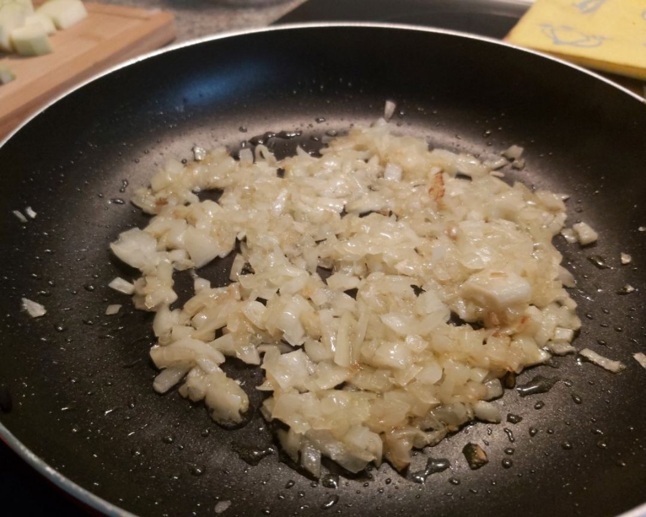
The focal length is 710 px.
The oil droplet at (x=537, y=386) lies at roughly 0.239 meters from the camera.
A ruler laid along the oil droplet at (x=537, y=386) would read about 0.014 meters.
